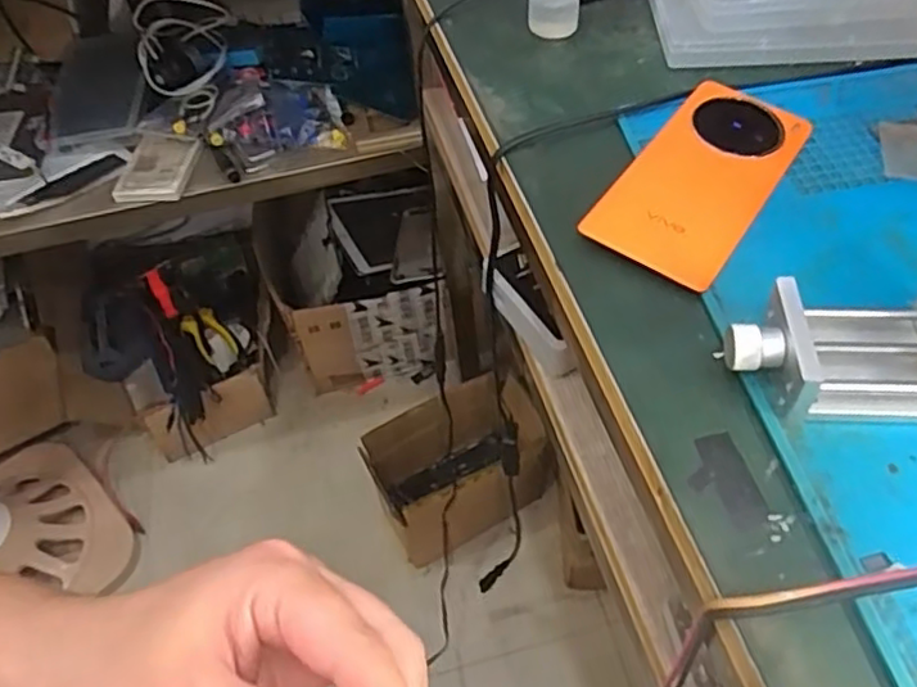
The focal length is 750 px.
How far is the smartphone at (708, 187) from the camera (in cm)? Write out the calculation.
Opposite edges: (750, 96), (638, 265)
True span across the line of sight ~ 11.5 cm
Apparent span = sqrt((750 - 638)**2 + (265 - 96)**2) = 203 px
Distance = focal length * true span / apparent span = 750 * 11.5 / 203 = 42.5 cm
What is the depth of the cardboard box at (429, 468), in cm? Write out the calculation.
Opposite edges: (382, 506), (542, 422)
True span across the line of sight ~ 25.2 cm
Apparent span = sqrt((542 - 382)**2 + (506 - 422)**2) = 181 px
Distance = focal length * true span / apparent span = 750 * 25.2 / 181 = 104.4 cm
